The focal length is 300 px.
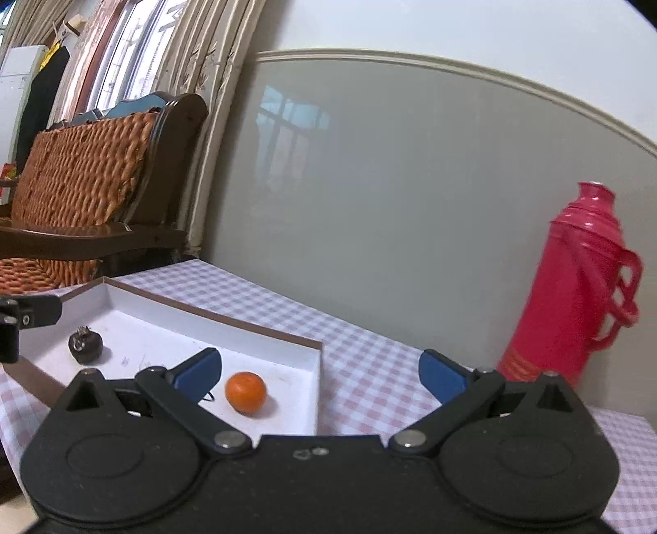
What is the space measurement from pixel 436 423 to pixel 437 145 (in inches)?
22.05

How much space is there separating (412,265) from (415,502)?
0.547m

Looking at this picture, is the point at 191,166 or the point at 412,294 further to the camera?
the point at 191,166

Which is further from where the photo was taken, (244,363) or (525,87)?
(525,87)

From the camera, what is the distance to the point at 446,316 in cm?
54.3

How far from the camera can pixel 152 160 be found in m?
0.580

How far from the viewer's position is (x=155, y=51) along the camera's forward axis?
1.055 meters

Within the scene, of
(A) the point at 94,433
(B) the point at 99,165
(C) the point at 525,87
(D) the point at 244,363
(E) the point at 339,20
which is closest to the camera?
(A) the point at 94,433

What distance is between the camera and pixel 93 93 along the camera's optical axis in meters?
1.252

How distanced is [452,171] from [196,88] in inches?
26.04

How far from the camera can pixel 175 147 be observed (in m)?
0.616

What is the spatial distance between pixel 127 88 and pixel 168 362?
1.496 metres

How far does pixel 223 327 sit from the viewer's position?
373 millimetres

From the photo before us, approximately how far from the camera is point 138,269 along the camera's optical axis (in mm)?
606

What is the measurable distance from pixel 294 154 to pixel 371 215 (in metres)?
0.221

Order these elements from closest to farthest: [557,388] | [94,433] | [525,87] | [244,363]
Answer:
[94,433] < [557,388] < [244,363] < [525,87]

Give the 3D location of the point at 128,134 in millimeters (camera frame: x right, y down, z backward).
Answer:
(-493, -369, -608)

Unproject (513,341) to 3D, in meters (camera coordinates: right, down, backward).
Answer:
(0.311, 0.102, -0.419)

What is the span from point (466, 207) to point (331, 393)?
395mm

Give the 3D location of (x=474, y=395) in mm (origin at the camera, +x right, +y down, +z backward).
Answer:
(42, 32, -73)

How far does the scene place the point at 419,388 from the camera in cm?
40.4

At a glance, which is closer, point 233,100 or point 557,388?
point 557,388

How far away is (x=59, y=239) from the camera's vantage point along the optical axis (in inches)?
15.11
